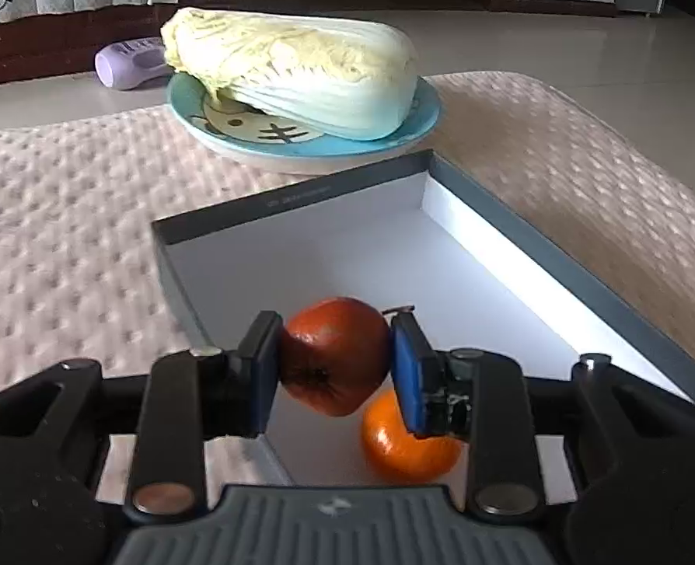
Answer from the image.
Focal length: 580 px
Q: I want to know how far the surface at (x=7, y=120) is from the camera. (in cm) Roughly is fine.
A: The range from the camera to the surface at (x=7, y=120) is 129 centimetres.
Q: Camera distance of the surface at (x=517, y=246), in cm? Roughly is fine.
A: In this image, the depth of the surface at (x=517, y=246) is roughly 30 centimetres.
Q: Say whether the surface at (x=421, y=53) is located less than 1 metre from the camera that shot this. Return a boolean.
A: False
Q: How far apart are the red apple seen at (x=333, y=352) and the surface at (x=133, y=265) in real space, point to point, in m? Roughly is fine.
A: The distance of the red apple seen at (x=333, y=352) from the surface at (x=133, y=265) is about 0.20 metres.
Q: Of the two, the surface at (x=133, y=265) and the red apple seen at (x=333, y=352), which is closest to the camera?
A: Comparing the surface at (x=133, y=265) and the red apple seen at (x=333, y=352), the smaller distance from the camera belongs to the red apple seen at (x=333, y=352).
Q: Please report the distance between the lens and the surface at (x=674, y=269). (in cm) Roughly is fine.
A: The surface at (x=674, y=269) is at a depth of 34 centimetres.
